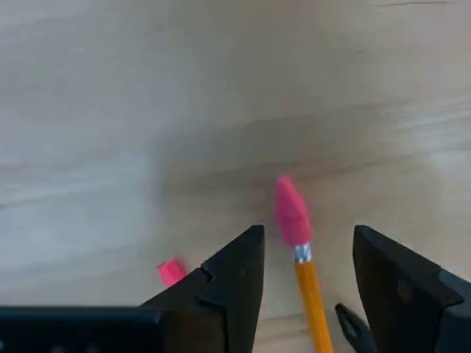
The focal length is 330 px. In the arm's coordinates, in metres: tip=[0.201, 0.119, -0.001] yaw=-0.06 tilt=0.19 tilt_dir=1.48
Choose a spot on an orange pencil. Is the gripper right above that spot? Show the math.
Orange pencil: at (306, 287)
Spot straight below the gripper: (310, 228)
Error right in the picture ≈ -0.002 m
Error up in the picture ≈ -0.024 m
Picture right, in the arm's axes = (cos(yaw), sin(yaw)) = (cos(-0.06), sin(-0.06)) = (0.998, -0.060)
Picture up, in the arm's axes = (-sin(yaw), cos(yaw)) = (0.060, 0.998)
Move = error right · picture right + error up · picture up = -0.002 · (0.998, -0.060) + (-0.024) · (0.060, 0.998) = (-0.003, -0.024) m
New position = tip + move = (0.201, 0.119) + (-0.003, -0.024) = (0.198, 0.095) m
Length of the move = √((-0.003)² + (-0.024)²) = 0.024 m
Lined up (within 0.02 m)? 0.024 ≥ 0.02, so no
